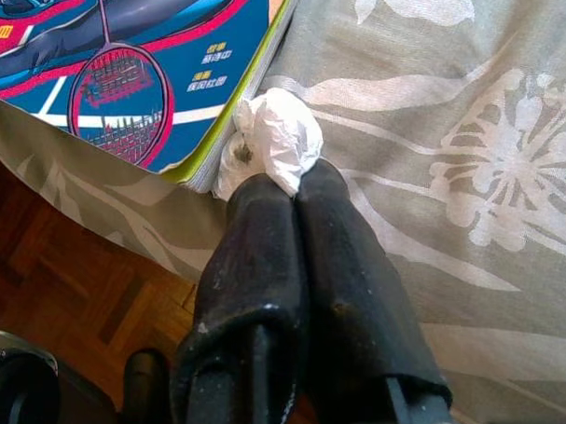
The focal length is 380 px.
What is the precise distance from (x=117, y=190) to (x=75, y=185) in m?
0.030

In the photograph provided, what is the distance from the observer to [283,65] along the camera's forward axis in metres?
0.115

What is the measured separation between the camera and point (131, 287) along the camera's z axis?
651 millimetres

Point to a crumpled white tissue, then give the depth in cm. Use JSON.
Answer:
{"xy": [273, 139], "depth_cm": 9.1}

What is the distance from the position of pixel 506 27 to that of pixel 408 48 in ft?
0.090

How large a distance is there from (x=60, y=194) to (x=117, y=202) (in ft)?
0.143

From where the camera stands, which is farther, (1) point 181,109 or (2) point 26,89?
(2) point 26,89

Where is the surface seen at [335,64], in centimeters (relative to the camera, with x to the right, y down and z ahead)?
(1.6, -4.5, 11.4)

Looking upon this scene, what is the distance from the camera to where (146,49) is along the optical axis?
11.9 cm

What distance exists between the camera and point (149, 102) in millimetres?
113

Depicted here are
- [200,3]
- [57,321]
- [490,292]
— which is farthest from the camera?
[57,321]

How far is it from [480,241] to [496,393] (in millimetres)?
39

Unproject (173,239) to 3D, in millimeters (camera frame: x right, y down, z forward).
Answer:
(-45, 11, 152)

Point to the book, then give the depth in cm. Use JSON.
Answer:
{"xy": [124, 64], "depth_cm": 12.1}

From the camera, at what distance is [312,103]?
0.367 ft

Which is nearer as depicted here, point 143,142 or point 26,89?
point 143,142

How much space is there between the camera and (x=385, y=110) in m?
0.108

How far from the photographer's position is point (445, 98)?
107 mm

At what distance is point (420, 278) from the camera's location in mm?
100
